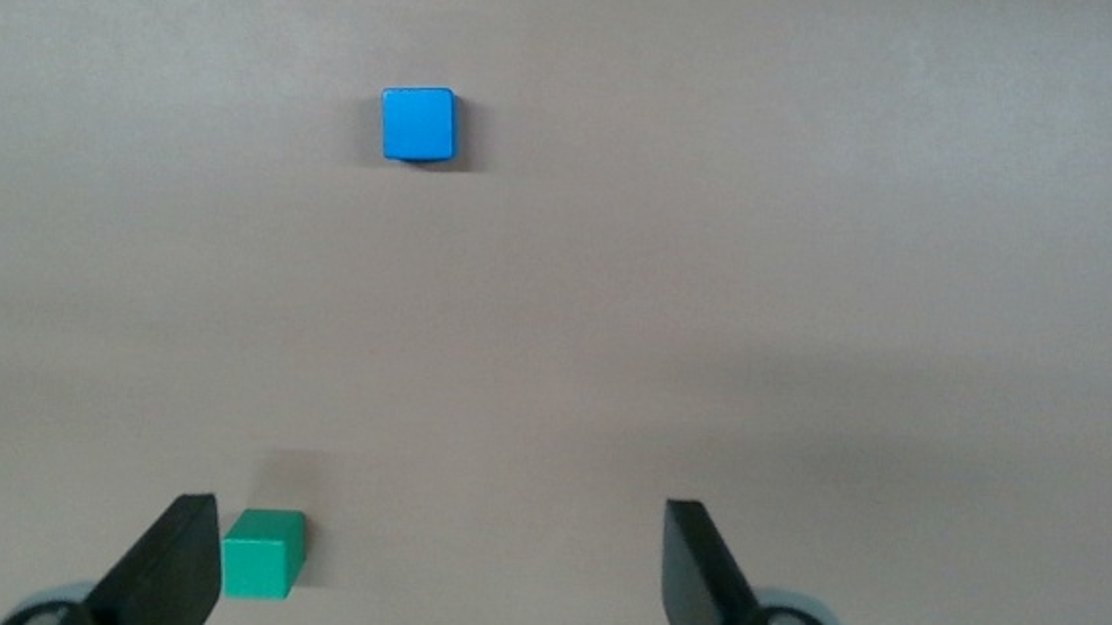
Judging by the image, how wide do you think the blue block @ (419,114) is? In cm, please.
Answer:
5.0 centimetres.
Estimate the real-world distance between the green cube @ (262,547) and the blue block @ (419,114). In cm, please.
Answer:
34.6 centimetres.
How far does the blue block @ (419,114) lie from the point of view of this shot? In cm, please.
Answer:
53.3 centimetres.
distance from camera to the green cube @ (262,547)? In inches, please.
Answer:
22.4 inches.
